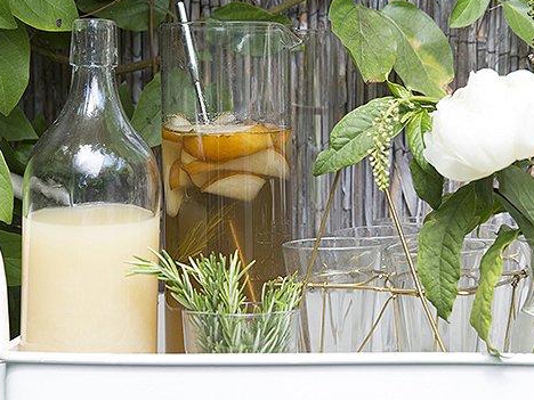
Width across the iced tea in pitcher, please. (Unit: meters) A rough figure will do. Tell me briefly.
The iced tea in pitcher: about 0.1 m.
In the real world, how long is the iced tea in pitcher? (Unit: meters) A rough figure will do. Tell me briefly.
I'd guess 0.3 m.
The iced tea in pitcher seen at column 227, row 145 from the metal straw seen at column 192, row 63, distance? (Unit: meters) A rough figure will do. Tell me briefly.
About 0.1 m, straight-line.
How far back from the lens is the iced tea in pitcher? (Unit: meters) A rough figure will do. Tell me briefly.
Maybe 1.3 m.
